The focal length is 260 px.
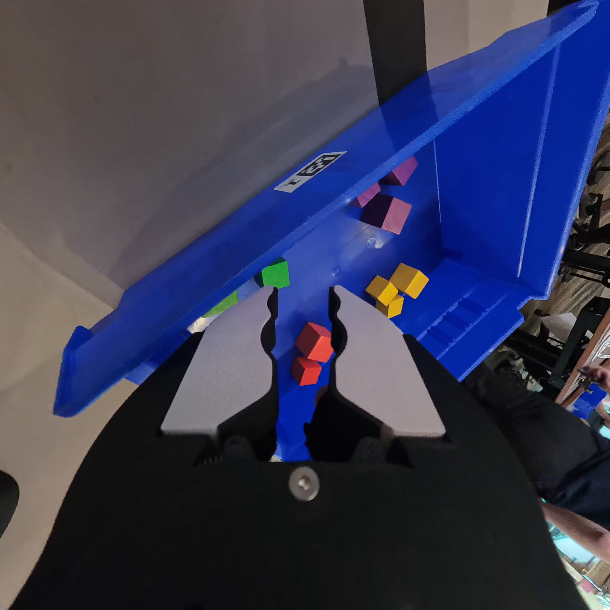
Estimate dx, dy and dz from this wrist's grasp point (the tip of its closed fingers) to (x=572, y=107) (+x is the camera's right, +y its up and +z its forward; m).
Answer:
(0.155, 0.106, 0.004)

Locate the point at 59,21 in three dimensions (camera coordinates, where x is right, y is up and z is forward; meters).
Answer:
(-0.099, 0.115, 0.104)

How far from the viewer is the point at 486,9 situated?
0.627ft

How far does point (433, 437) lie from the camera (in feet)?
0.20

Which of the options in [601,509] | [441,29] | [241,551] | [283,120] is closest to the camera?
[241,551]

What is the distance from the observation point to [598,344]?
154.1 cm

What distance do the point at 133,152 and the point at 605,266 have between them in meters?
2.35

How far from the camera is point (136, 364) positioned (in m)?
0.08

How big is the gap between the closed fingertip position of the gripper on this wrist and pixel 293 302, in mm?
83

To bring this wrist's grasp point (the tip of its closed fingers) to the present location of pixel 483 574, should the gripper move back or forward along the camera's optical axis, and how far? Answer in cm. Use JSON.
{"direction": "back", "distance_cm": 10.5}

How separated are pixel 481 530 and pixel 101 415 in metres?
0.23

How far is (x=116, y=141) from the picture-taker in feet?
0.42

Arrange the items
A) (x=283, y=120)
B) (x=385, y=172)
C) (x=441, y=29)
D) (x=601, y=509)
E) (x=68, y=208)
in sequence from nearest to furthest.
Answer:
1. (x=385, y=172)
2. (x=68, y=208)
3. (x=283, y=120)
4. (x=441, y=29)
5. (x=601, y=509)

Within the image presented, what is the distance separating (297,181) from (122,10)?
10.0cm

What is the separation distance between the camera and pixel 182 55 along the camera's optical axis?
0.409 ft

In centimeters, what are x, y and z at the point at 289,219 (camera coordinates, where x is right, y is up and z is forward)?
(-0.6, 3.2, 9.5)

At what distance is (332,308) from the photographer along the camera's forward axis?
12.1 centimetres

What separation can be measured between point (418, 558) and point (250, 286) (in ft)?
0.57

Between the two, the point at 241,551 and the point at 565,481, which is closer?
the point at 241,551

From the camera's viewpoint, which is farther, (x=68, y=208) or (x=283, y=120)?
(x=283, y=120)

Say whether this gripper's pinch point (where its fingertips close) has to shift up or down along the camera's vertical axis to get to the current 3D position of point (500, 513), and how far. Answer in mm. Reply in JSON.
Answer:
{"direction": "down", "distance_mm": 48}

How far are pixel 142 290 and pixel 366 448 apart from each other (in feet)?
0.43

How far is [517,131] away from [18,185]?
289 mm

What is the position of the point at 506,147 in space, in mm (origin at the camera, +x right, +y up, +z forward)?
(145, 113, 184)

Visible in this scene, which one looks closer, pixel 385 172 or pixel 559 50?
pixel 385 172

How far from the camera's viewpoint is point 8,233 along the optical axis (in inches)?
4.85

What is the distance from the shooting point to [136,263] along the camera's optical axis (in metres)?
0.15
